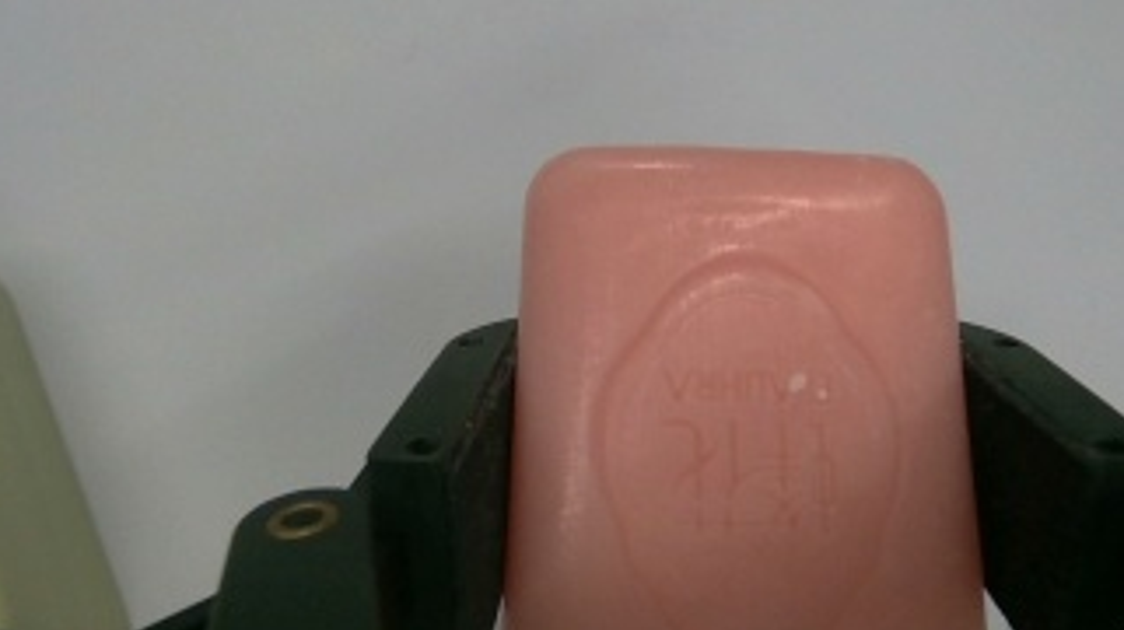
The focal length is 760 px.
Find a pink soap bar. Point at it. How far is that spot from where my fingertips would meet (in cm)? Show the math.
Where the fingertips would meet: at (712, 383), depth ≈ 11.4 cm
Pink soap bar: at (744, 589), depth ≈ 7.0 cm
Ahead = object depth - fingertip depth = 7.0 - 11.4 = -4.4 cm
Right of the fingertips ≈ -0.1 cm
Down from the fingertips ≈ 1.6 cm
Total distance = √(ahead² + right² + down²) = √((-4.4)² + (-0.1)² + 1.6²) = 4.7 cm
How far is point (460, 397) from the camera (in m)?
0.07
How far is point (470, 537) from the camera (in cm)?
6.9
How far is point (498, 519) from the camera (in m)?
0.07
